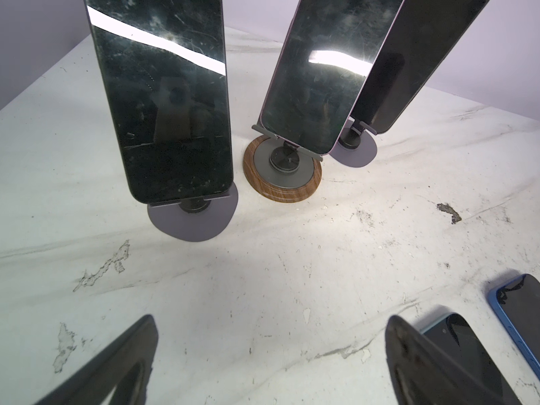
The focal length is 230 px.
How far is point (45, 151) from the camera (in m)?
0.228
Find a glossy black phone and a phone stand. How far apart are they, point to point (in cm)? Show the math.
Glossy black phone: pixel (451, 333), depth ~ 20.1 cm
Phone stand: pixel (192, 220), depth ~ 21.9 cm
Offset across the image ~ 25.2 cm
Depth offset = 21.9 - 20.1 = 1.8 cm
Straight-line distance = sqrt(offset across the image**2 + depth offset**2) = sqrt(25.2**2 + 1.8**2) = 25.3 cm
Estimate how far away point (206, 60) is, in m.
0.143
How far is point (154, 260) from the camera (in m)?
0.196
